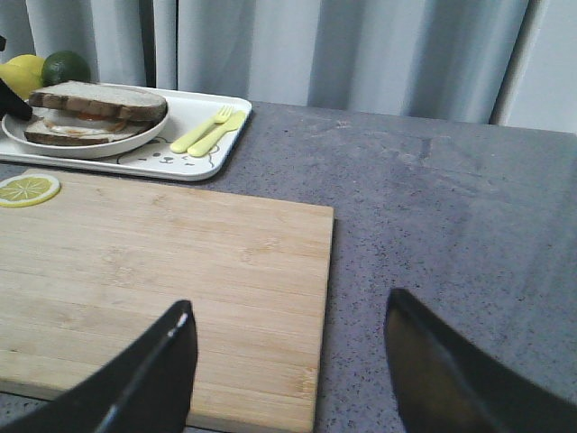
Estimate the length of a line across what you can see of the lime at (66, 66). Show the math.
Actual size ≈ 6.5 cm
Endpoints: (42, 69), (87, 65)
Size in pixels = sqrt((87 - 42)^2 + (69 - 65)^2) = 45 px
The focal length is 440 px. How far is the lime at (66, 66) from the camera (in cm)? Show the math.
Depth = focal length * actual size / size in pixels = 440 * 6.5 / 45 = 63.6 cm
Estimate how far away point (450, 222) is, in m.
0.466
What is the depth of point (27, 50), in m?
0.800
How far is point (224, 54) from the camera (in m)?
0.745
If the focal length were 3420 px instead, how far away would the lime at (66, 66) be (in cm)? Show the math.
Depth = focal length * actual size / size in pixels = 3420 * 6.5 / 45 = 494.0 cm
